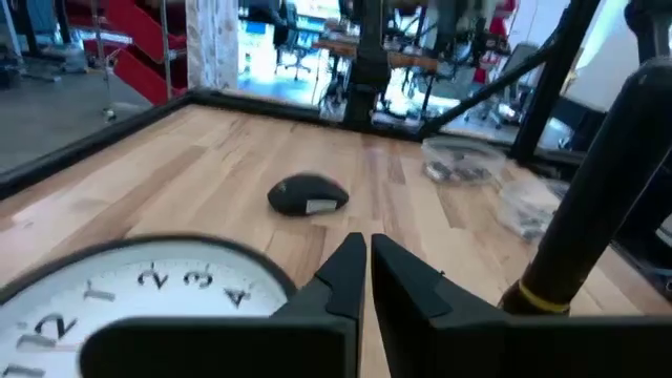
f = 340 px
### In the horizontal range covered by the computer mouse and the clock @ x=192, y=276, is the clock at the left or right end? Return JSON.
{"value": "left"}

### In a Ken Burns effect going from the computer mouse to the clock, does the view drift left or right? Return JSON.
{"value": "left"}

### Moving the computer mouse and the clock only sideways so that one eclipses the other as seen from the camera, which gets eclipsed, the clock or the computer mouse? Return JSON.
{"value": "the computer mouse"}

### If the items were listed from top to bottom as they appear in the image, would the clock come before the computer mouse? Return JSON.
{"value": "no"}

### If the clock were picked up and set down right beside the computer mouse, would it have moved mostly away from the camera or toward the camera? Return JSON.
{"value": "away from the camera"}

